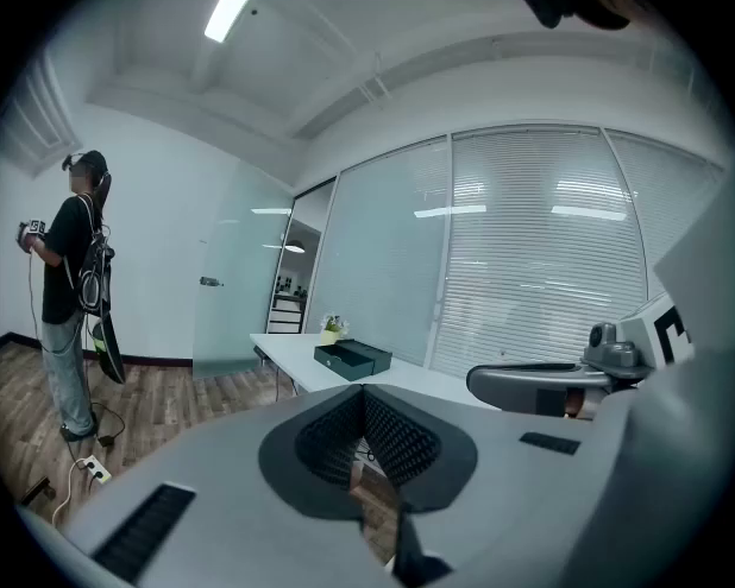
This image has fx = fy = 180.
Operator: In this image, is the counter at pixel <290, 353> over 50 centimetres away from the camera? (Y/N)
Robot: Y
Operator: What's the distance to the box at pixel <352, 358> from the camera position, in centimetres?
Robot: The camera is 80.0 centimetres from the box at pixel <352, 358>.
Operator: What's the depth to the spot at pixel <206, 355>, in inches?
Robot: The spot at pixel <206, 355> sits about 60.4 inches away.
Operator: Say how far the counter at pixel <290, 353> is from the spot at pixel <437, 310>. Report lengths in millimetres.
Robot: About 781 millimetres apart.
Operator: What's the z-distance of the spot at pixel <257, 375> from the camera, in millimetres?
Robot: Around 1960 millimetres.
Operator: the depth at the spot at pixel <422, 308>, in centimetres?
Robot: It's about 100.5 centimetres away.
